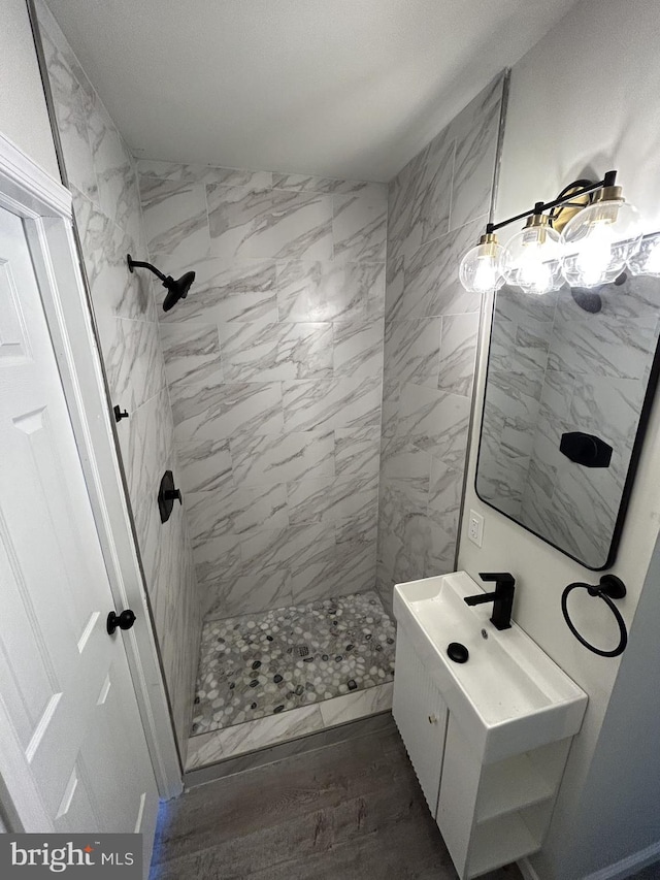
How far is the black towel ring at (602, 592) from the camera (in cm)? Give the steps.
Endpoints: (604, 574), (604, 658)
Actual span ≈ 21.5 cm
Apparent span = 658 - 574 = 84 px
Focal length ≈ 340 px
Depth = focal length × actual span / apparent span = 340 × 21.5 / 84 = 87.0 cm
